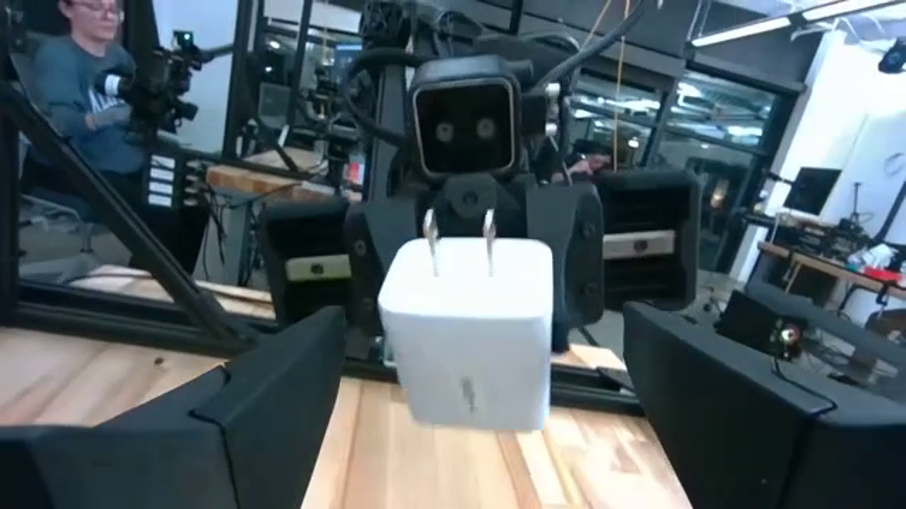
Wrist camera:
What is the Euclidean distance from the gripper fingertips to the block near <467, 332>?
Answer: 1.1 centimeters
